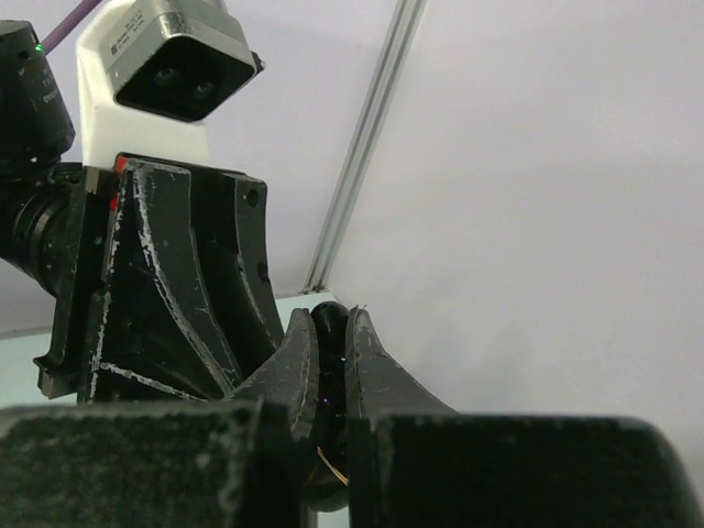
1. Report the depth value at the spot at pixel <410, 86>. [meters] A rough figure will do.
Maybe 0.76 meters.
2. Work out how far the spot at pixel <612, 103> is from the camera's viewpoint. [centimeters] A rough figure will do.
The depth is 54 centimeters.
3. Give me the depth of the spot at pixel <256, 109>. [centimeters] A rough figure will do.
70 centimeters, roughly.
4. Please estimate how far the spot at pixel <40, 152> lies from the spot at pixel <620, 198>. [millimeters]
553 millimeters or so.
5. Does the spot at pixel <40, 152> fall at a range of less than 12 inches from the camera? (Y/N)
Y
